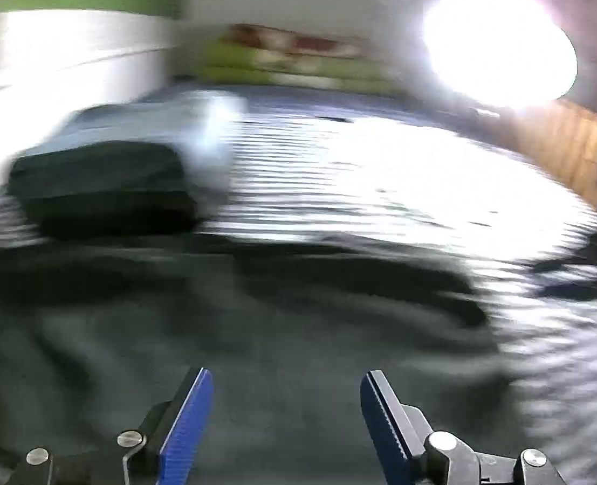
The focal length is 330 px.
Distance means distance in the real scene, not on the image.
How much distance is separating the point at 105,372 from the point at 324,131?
2.232 ft

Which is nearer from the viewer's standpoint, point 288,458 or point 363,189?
point 288,458

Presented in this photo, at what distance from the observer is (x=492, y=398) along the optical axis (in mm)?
213

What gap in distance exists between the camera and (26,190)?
244 millimetres

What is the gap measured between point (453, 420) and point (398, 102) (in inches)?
53.54

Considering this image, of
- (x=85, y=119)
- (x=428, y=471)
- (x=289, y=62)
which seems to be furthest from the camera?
(x=289, y=62)

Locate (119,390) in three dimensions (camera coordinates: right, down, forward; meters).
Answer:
(-0.128, 0.103, 0.196)

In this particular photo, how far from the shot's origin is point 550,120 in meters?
0.822

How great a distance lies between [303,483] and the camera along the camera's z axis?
0.149m

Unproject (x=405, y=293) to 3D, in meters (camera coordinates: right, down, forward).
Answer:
(0.097, 0.045, 0.289)

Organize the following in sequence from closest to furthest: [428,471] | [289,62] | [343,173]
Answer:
[428,471] → [343,173] → [289,62]

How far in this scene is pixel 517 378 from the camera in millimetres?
228

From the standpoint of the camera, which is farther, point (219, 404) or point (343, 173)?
point (343, 173)

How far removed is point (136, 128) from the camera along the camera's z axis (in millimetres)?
323

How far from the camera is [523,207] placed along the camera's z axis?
1.793 ft

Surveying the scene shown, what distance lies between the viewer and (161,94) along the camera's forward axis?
3.833ft

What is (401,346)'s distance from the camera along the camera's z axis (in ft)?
0.803

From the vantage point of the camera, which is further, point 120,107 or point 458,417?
point 120,107

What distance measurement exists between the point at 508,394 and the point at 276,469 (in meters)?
0.199

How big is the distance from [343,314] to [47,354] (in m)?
0.255

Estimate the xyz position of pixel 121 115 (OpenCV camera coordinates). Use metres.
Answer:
(-0.237, -0.182, 0.386)

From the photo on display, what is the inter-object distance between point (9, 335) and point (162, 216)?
200 mm

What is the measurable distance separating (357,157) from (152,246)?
0.433m
